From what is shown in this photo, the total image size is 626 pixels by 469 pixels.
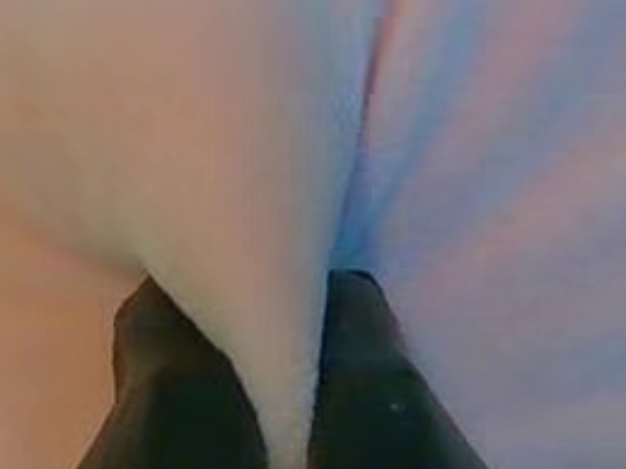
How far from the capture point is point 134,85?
9.1cm

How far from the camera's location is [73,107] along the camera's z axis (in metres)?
0.094

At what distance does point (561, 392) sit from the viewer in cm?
9.9

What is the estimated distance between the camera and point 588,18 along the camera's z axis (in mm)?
104

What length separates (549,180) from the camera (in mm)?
102

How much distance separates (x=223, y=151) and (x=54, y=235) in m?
0.022

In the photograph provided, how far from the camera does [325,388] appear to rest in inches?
2.76

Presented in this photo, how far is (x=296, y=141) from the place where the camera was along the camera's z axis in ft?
0.304

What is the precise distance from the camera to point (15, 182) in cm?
10.0

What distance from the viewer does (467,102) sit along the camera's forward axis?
100 mm

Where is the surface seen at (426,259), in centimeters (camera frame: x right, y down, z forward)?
(1.1, 0.3, 10.0)

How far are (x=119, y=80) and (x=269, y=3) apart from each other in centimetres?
1.6

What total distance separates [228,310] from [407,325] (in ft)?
0.087

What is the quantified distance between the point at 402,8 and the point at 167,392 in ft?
0.162

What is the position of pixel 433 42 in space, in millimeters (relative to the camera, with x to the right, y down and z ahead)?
(12, -19, 100)

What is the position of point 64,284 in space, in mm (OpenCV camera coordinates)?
(-26, 5, 100)

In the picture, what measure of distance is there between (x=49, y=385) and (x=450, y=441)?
0.048 meters
